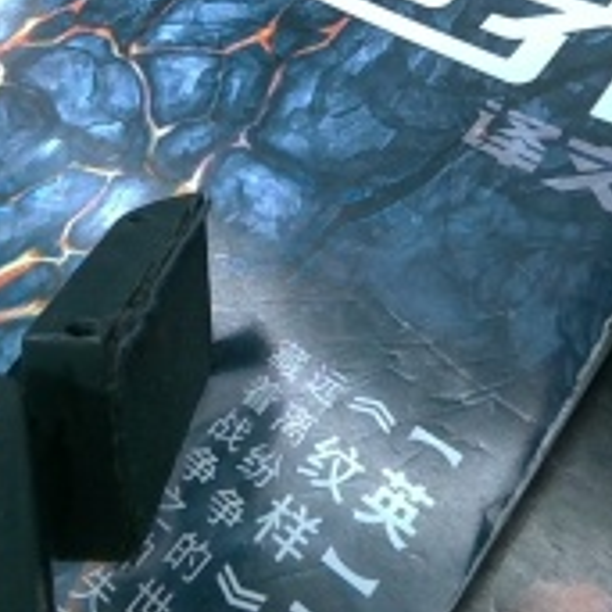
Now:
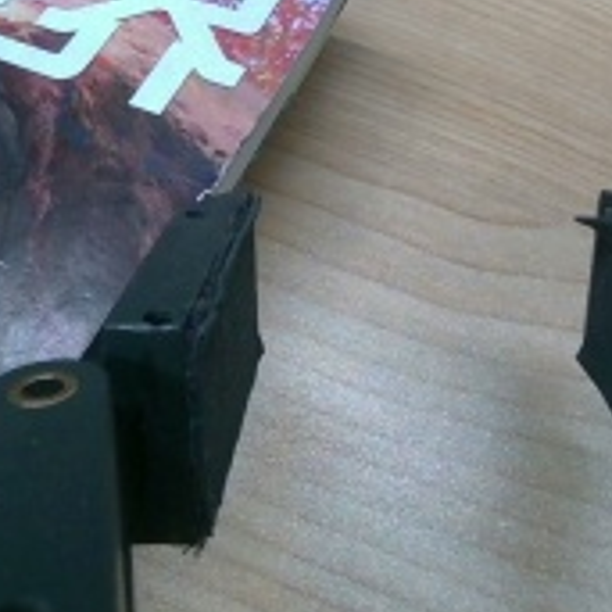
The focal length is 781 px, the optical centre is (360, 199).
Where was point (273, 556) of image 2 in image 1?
out of view
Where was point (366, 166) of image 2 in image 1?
out of view
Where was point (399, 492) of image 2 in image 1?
out of view
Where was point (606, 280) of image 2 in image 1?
on the gripper
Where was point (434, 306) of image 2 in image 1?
out of view
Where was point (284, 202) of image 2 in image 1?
out of view
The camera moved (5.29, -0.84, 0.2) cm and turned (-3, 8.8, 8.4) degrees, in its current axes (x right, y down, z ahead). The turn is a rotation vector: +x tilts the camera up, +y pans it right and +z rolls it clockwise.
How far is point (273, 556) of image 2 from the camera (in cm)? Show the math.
Same point in image 1: out of view, so can't triangulate
Estimated depth ≈ 11.6 cm
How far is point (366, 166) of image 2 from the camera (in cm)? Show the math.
Same point in image 1: out of view, so can't triangulate
Estimated depth ≈ 15.1 cm
